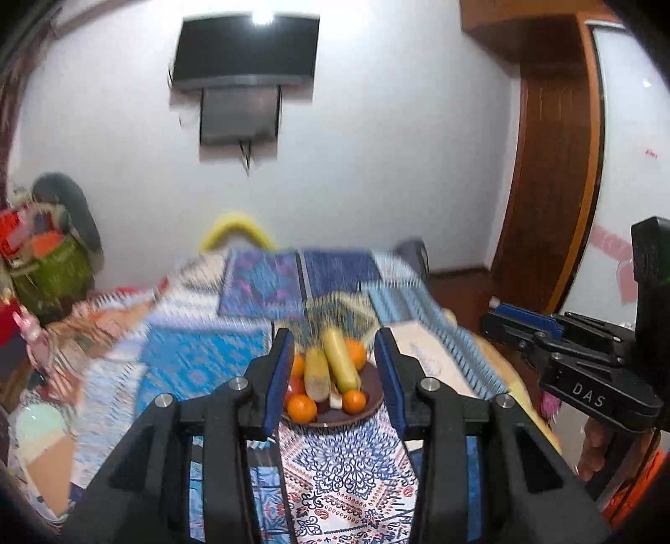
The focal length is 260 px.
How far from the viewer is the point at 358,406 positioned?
308 millimetres

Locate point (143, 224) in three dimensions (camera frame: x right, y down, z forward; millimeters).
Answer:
(-1058, -247, 1105)

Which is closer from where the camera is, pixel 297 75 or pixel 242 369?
pixel 242 369

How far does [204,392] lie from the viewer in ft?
1.066

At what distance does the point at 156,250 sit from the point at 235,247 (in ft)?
1.588

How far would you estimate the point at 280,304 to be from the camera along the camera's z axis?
1.933 feet

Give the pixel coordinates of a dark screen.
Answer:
(245, 50)

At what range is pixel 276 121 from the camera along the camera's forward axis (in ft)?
3.521

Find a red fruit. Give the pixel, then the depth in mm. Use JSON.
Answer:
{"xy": [295, 387], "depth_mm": 320}

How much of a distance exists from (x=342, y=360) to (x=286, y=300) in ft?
0.888

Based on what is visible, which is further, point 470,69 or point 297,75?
point 470,69

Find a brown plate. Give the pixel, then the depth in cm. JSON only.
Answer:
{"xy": [371, 402], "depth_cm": 33.2}

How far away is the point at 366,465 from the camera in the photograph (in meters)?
0.257

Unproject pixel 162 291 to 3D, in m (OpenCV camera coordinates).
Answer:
(-0.532, 0.065, 0.658)

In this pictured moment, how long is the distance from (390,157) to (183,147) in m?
1.159

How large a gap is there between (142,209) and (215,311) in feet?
3.448

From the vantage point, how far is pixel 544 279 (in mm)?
1495

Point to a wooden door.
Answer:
(553,188)

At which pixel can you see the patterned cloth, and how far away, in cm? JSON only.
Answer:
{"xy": [210, 360], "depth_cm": 39.0}

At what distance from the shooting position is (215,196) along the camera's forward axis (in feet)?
3.951

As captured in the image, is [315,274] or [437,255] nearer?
[315,274]

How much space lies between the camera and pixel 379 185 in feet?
4.834
